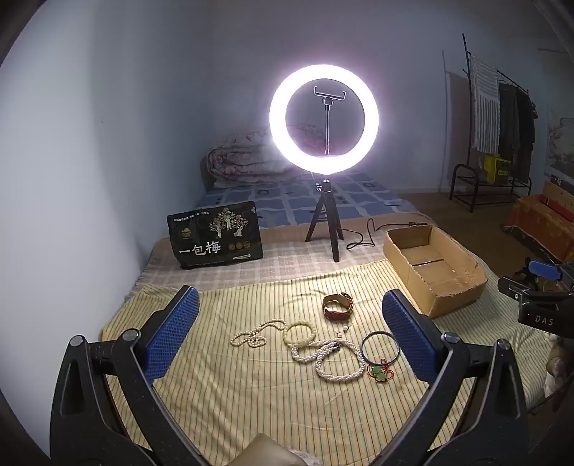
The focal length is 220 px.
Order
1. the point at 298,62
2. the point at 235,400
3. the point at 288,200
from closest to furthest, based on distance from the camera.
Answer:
the point at 235,400
the point at 288,200
the point at 298,62

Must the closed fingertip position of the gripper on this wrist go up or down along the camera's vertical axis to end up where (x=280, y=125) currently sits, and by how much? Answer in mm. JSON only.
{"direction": "up", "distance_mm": 251}

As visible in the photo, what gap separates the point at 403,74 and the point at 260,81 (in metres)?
1.26

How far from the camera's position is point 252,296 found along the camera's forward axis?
17.71 inches

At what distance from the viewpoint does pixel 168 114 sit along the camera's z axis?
0.74 meters

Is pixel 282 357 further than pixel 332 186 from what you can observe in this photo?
No

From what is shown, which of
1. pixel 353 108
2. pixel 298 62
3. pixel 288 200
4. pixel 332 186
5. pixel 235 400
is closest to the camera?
pixel 235 400

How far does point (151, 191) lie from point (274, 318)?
573mm

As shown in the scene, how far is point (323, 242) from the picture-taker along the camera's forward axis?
63.3cm

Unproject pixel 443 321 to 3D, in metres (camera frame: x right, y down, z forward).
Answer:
(0.305, 0.185, 0.325)

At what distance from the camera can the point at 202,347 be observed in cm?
32.9

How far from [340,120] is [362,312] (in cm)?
163.0

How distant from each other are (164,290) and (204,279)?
0.11 m

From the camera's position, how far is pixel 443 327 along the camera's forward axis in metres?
0.31

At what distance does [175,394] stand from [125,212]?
1.531 ft

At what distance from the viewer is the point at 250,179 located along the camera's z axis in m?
1.25

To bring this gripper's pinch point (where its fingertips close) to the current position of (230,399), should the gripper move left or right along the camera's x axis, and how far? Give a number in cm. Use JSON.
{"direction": "left", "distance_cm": 8.4}

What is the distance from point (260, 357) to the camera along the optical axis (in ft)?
1.04

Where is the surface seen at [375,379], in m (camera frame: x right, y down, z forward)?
(0.132, 0.232, 0.258)

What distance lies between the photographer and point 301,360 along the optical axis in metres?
0.30

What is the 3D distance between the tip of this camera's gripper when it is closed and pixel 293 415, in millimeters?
245

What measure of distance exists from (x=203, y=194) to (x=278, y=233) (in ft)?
2.37

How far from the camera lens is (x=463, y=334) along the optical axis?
0.28m

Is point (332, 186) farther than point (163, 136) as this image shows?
Yes

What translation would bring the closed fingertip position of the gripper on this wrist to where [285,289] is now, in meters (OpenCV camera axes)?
(-0.006, 0.100, 0.335)

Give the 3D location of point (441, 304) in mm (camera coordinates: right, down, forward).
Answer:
(282, 143, 316)

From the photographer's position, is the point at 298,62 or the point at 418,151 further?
the point at 418,151
